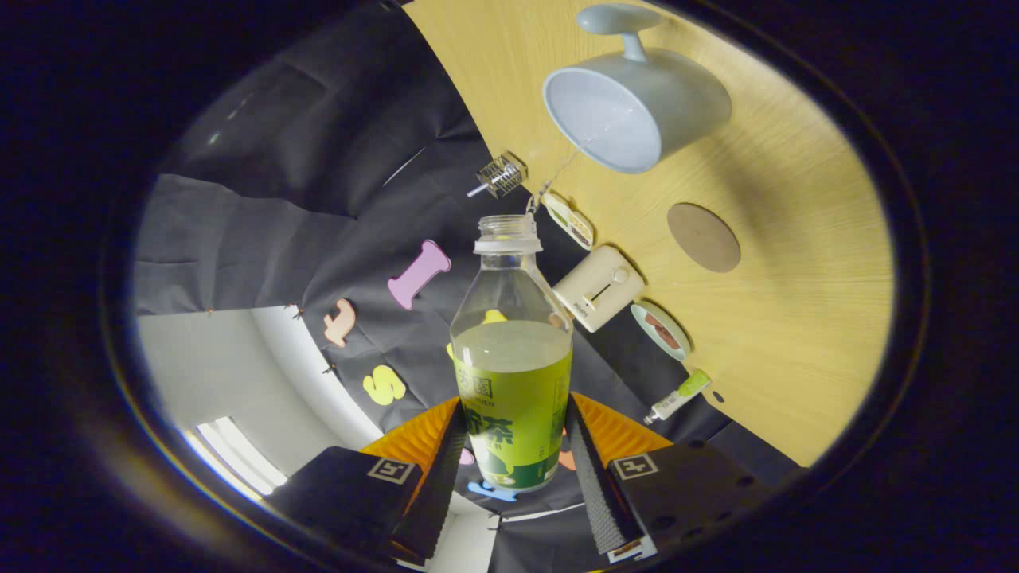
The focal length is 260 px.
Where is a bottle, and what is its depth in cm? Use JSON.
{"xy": [511, 329], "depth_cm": 10.7}
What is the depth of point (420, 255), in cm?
94.4
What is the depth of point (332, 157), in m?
0.60
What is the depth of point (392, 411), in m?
1.01
